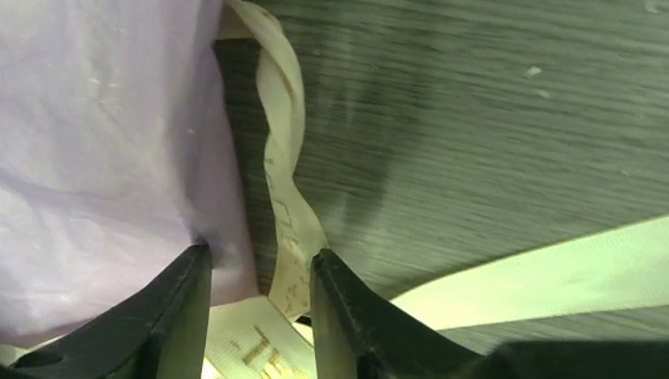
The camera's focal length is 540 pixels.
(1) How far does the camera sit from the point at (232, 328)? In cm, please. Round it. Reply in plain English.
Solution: The scene depth at the point at (232, 328) is 15 cm.
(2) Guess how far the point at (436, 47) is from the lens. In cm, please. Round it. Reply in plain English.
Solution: The point at (436, 47) appears at a camera distance of 12 cm.
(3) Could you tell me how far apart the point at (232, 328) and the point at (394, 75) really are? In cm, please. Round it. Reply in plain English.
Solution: A string stretched from the point at (232, 328) to the point at (394, 75) would measure 8 cm.
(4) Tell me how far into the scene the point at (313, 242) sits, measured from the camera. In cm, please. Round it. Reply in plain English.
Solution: Along the camera's viewing axis, the point at (313, 242) is 15 cm out.
